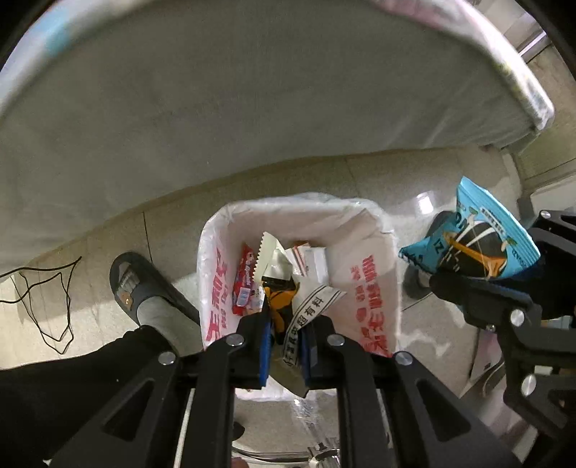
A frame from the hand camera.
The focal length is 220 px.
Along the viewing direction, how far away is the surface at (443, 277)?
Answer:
3.1 in.
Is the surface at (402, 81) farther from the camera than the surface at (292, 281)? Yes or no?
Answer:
Yes.
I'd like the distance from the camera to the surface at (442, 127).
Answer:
8.9 in.
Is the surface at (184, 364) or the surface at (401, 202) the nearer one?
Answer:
The surface at (184, 364).
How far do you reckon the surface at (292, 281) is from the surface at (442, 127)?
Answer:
12.3 in.
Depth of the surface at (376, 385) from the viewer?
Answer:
2.5 in.
